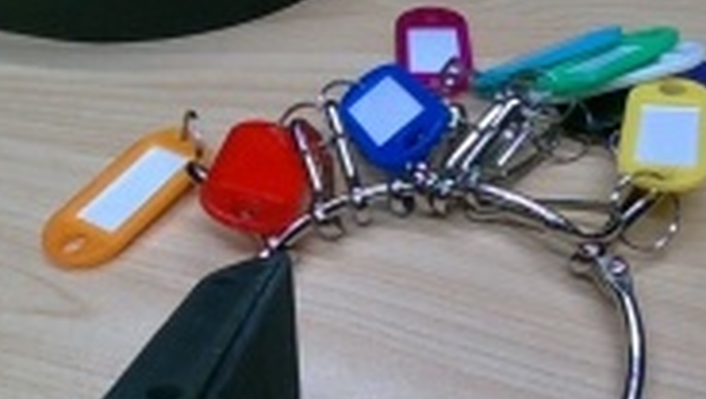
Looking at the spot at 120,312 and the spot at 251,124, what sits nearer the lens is the spot at 120,312.
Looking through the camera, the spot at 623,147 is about 19.1 centimeters away.
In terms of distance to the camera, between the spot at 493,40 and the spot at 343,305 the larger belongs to the spot at 493,40.
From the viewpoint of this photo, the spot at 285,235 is 19.1 centimeters away.
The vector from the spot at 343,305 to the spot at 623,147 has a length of 7.5 centimeters.
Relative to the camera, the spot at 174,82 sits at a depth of 25.3 centimeters.
